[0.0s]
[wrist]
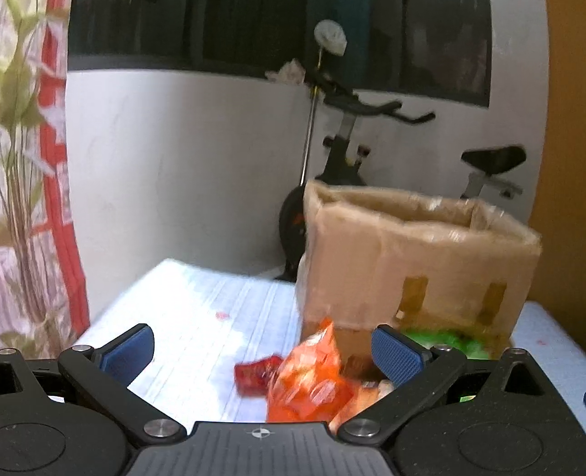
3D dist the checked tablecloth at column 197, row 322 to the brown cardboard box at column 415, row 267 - 35.4 centimeters.
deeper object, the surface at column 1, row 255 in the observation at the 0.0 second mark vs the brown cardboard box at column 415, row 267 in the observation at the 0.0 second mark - The surface at column 1, row 255 in the observation at the 0.0 second mark.
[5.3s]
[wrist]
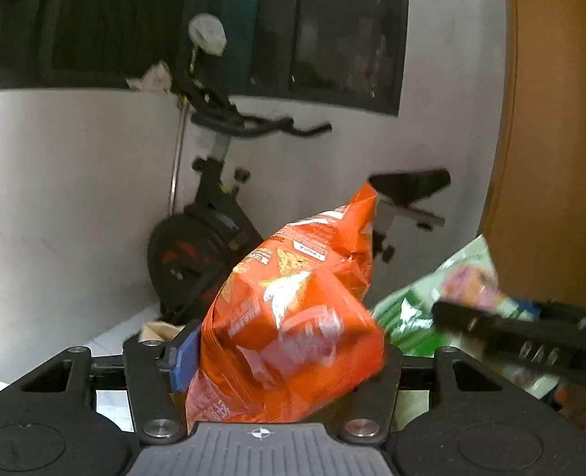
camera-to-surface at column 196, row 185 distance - 146.2 centimeters.
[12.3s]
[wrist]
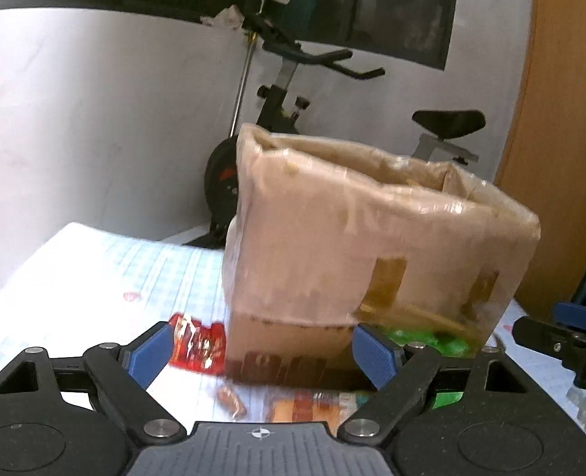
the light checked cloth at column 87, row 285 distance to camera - 40.1 centimeters.
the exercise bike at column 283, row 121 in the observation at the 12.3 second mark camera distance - 123.0 centimeters.
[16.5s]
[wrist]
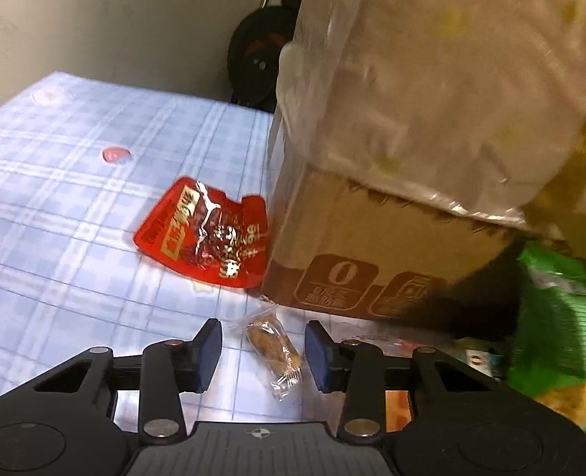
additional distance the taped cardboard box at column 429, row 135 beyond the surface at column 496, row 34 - 3.1 centimeters.
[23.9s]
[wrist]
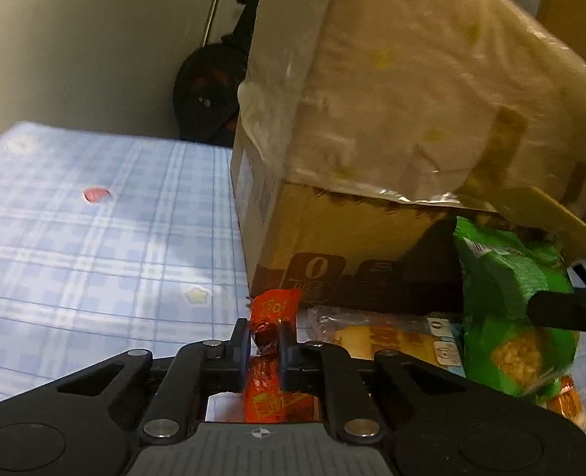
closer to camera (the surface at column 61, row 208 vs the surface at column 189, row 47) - The surface at column 61, row 208.
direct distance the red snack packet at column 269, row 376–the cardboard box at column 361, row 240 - 10.9 centimeters.
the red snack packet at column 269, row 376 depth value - 12.5 centimeters.
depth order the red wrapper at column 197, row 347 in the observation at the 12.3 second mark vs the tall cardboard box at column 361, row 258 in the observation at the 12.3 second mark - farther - The red wrapper.
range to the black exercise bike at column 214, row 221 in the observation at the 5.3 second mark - 113.6 centimeters.
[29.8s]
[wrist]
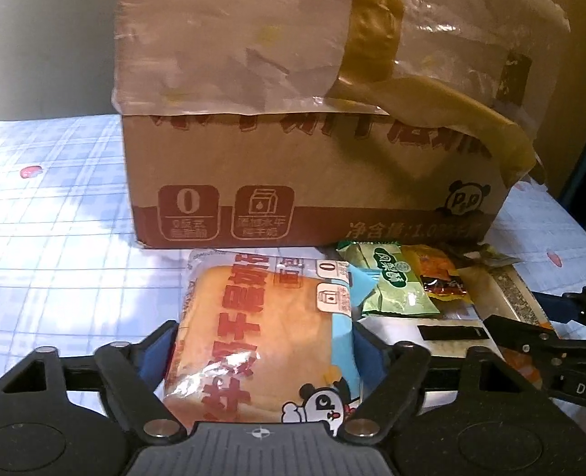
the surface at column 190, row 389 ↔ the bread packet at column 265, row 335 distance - 3.6 centimeters.
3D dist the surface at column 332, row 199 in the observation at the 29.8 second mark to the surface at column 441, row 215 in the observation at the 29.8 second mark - 9.8 centimeters.
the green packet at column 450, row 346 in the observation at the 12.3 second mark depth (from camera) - 29.4 centimeters.
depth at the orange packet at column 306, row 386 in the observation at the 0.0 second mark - 29.0 centimeters.
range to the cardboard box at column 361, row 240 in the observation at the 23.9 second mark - 20.6 centimeters.
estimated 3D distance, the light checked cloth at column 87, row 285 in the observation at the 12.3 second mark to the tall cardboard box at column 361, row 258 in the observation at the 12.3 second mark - 36.3 centimeters.
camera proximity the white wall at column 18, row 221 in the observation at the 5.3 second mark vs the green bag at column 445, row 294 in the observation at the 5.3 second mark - The green bag.
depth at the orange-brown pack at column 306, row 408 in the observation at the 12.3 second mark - 27.3 centimeters.
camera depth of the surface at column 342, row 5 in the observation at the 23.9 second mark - 12.4 centimeters.
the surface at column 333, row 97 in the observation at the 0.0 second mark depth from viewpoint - 122.8 centimeters.
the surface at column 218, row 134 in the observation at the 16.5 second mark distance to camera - 31.4 centimeters.
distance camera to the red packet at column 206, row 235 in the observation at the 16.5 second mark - 20.8 centimeters.
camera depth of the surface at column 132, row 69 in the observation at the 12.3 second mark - 102.8 centimeters.
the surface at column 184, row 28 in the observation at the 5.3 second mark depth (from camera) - 134.3 centimeters.
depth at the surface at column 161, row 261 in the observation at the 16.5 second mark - 18.8 centimeters.
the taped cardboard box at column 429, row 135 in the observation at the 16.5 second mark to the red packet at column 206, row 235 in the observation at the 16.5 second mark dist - 14.5 centimeters.
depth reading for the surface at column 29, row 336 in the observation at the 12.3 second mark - 29.4 centimeters.
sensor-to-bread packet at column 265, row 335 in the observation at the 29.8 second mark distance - 12.8 centimeters.
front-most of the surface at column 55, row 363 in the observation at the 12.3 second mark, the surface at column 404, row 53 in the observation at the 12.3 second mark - The surface at column 55, row 363 in the observation at the 12.3 second mark.
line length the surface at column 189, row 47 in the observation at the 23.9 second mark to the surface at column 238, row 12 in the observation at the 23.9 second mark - 26.6 centimeters.
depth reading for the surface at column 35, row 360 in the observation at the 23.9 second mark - 14.6 centimeters.
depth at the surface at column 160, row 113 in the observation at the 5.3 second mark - 129.1 centimeters.
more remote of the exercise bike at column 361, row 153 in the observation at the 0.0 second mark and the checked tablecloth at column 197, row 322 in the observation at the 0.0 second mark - The exercise bike.
